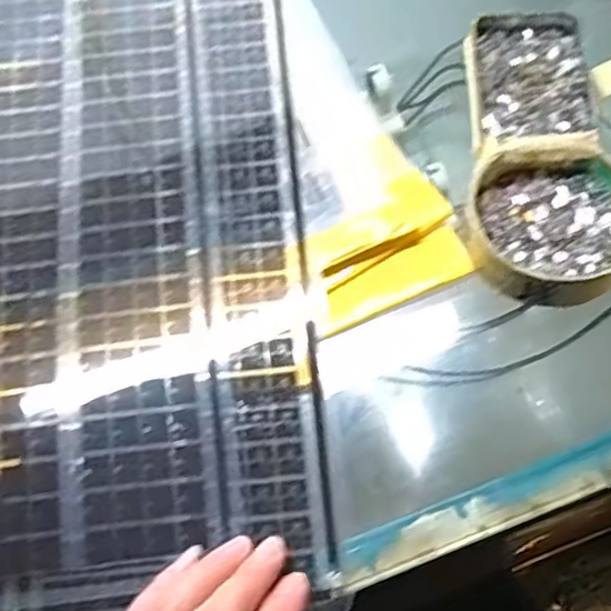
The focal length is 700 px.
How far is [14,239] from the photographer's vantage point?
374 millimetres

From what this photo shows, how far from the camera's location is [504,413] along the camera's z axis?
68.8 centimetres

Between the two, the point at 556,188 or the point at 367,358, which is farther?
the point at 367,358

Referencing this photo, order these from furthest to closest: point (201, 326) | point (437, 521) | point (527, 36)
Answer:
point (527, 36) > point (201, 326) > point (437, 521)

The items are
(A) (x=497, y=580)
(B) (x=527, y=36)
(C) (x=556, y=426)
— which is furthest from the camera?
(C) (x=556, y=426)

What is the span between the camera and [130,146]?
15.84 inches

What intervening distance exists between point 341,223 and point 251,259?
48mm

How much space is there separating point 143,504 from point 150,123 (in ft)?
0.689

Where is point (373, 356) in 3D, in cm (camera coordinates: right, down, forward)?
(6.4, 5.1, 65.1)

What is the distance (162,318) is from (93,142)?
0.117 m

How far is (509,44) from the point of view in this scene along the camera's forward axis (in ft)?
1.391

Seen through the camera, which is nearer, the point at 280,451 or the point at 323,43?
the point at 280,451

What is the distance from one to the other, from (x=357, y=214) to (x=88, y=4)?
0.217 m

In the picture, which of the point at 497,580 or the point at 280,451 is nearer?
the point at 280,451

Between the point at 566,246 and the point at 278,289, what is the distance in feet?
0.463

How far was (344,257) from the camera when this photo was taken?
352 mm

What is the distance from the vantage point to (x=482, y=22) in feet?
1.384

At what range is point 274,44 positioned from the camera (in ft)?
1.429

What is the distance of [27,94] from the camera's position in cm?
42.9

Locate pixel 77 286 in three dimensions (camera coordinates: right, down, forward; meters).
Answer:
(-0.109, -0.005, 0.355)

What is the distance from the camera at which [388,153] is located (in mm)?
394

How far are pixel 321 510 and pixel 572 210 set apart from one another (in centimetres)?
19.5

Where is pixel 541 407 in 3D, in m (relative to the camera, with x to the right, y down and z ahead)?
(0.242, 0.106, 0.697)
